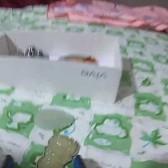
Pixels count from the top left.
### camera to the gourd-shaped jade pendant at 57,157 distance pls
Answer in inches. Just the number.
4.8

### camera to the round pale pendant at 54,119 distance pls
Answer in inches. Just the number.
6.1

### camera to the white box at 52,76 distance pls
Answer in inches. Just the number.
6.9

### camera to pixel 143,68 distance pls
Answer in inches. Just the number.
9.9

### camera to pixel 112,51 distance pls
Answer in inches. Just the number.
9.4

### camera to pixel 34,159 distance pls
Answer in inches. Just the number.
4.7

